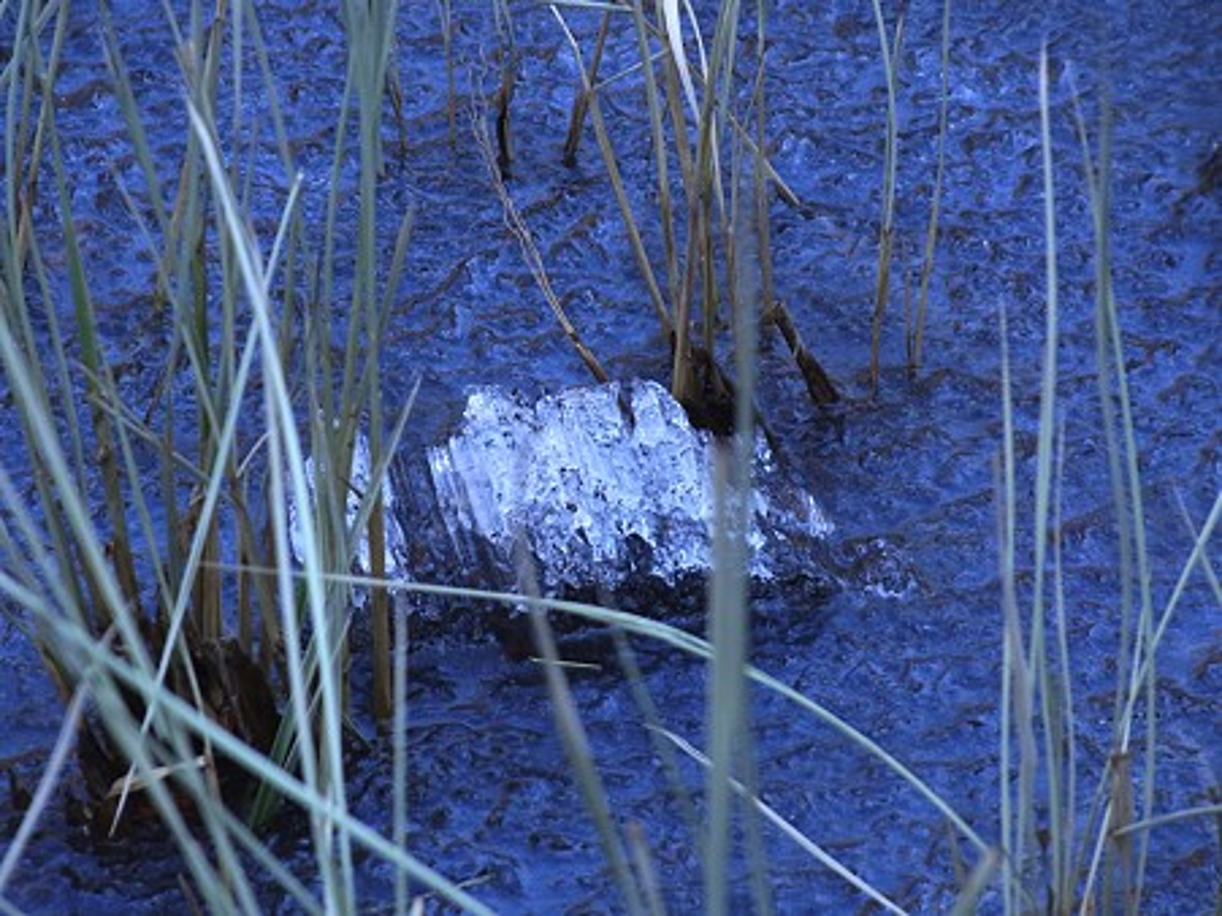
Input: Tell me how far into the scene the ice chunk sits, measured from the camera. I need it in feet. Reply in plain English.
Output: The ice chunk sits about 4.8 feet away.
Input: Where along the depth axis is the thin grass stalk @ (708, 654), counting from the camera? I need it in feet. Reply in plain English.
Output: 3.7 feet from the camera.
